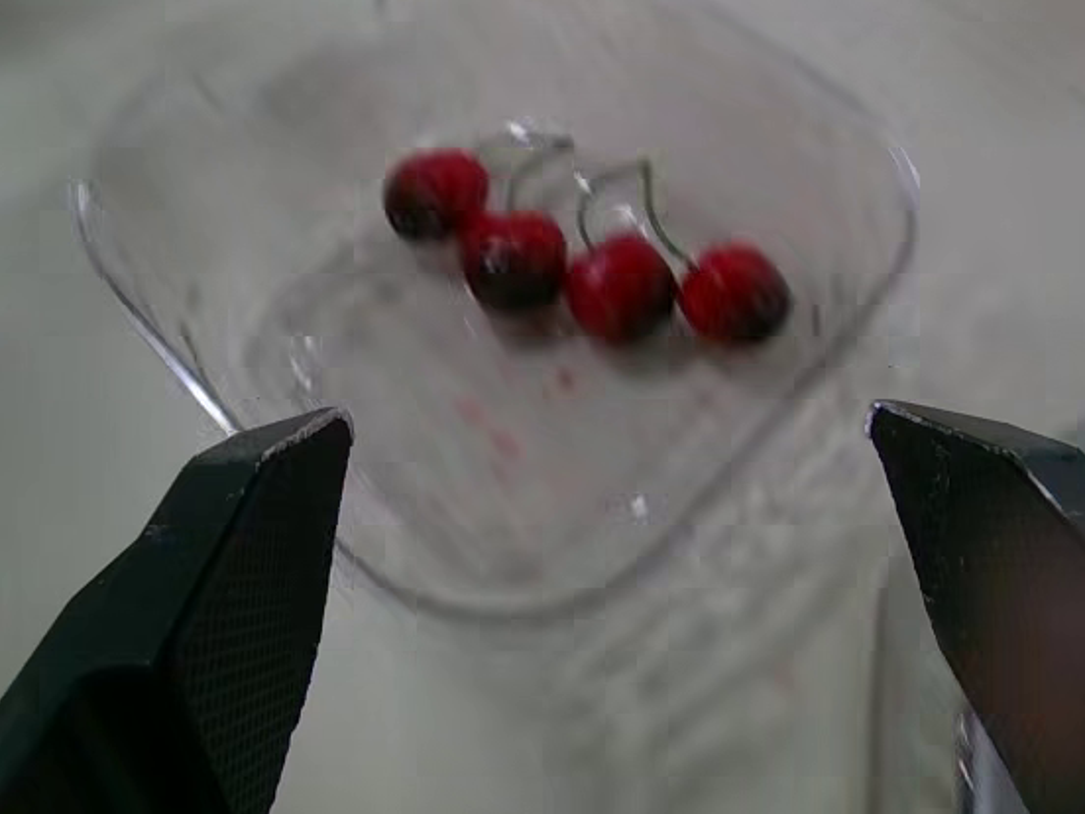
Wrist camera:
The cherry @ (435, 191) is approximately 2.9 cm in width.
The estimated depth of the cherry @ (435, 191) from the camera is 21.9 cm.
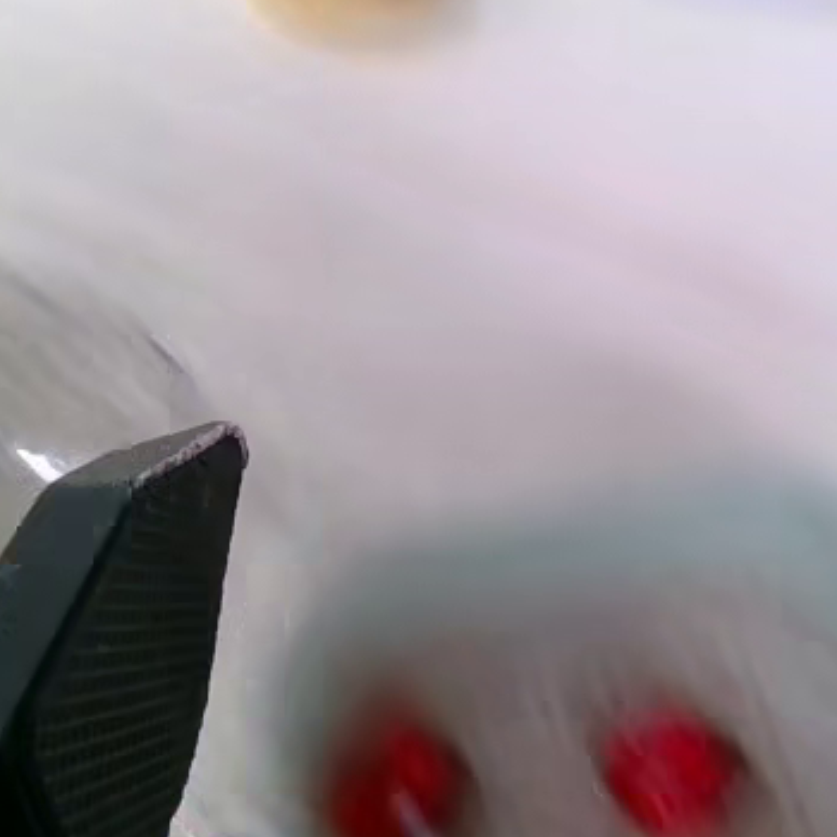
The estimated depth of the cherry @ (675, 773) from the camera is 23.8 cm.
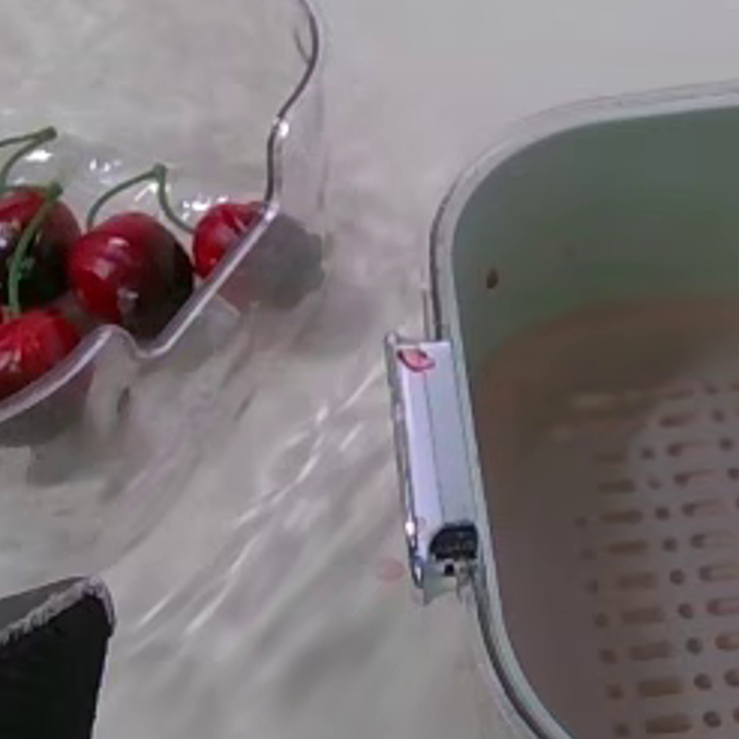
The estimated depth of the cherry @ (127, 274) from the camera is 28.6 cm.
